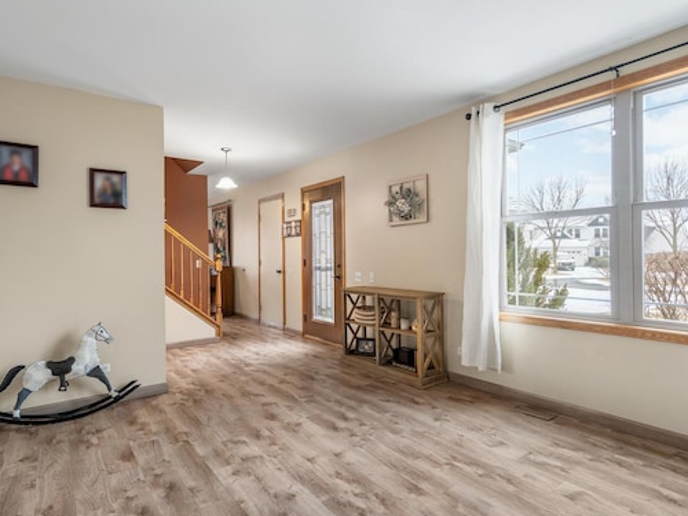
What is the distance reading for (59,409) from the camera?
3376 millimetres

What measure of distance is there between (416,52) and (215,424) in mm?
3026

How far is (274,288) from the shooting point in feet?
23.9

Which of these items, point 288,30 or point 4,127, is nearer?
point 288,30

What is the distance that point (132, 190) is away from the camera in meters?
3.76

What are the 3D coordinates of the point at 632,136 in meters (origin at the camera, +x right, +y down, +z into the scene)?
(2.00, -0.84, 3.01)

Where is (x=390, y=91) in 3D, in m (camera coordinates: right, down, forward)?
(0.40, -1.43, 3.70)

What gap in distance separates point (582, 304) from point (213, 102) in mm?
3505

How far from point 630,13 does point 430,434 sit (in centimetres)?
291

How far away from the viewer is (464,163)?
13.4 ft

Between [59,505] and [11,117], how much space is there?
2.78m

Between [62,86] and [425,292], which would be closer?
[62,86]

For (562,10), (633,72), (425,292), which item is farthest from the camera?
(425,292)

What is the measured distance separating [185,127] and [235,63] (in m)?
1.73

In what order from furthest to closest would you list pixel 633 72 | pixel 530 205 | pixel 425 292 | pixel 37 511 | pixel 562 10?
pixel 425 292 → pixel 530 205 → pixel 633 72 → pixel 562 10 → pixel 37 511

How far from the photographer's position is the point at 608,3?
2.44m

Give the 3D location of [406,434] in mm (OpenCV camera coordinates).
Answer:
(434, 1219, 2987)

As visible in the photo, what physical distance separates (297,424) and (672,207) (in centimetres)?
295

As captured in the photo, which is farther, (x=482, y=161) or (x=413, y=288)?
(x=413, y=288)

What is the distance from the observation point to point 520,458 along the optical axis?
2616 mm

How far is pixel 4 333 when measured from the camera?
3.21 metres

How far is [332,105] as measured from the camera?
3.99 m

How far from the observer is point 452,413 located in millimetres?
3381
